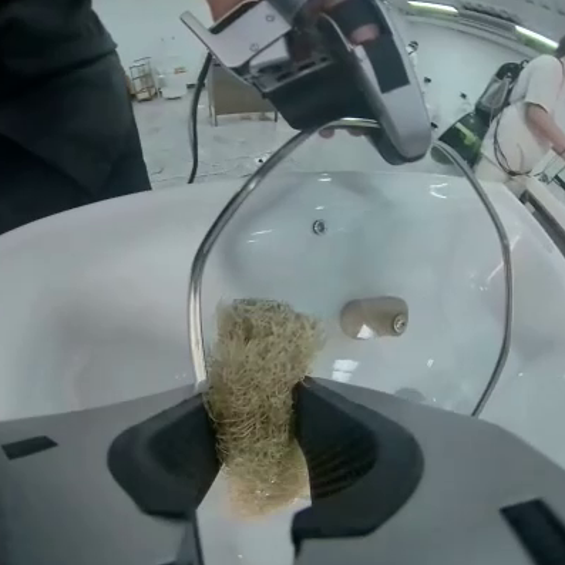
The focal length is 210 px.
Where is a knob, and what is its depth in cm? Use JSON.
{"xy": [375, 318], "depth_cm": 16.6}
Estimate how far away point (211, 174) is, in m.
1.74
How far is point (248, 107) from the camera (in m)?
2.24
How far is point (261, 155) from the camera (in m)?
1.91
